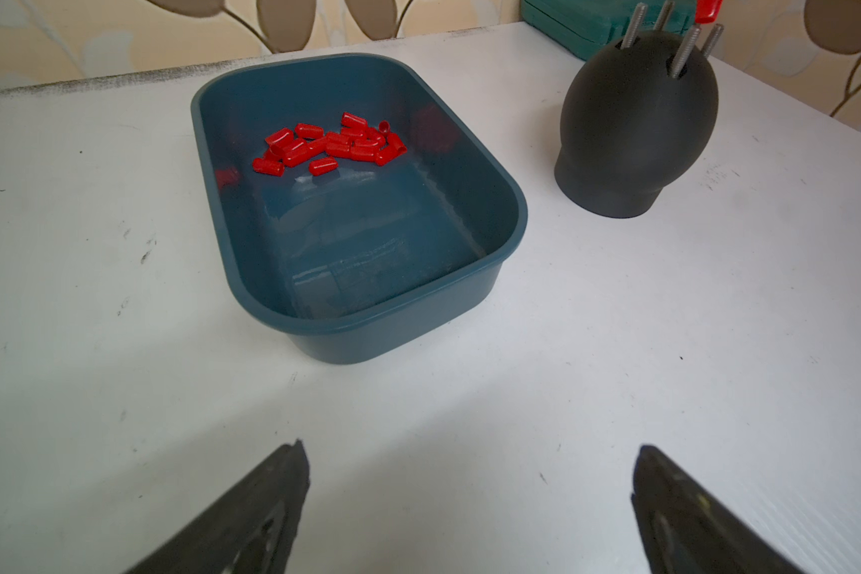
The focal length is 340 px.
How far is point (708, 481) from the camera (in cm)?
18.5
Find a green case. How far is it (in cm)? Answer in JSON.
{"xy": [578, 7], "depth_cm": 47.7}
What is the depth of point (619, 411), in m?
0.203
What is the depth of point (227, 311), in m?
0.216
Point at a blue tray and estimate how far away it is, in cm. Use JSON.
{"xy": [361, 253], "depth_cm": 25.1}
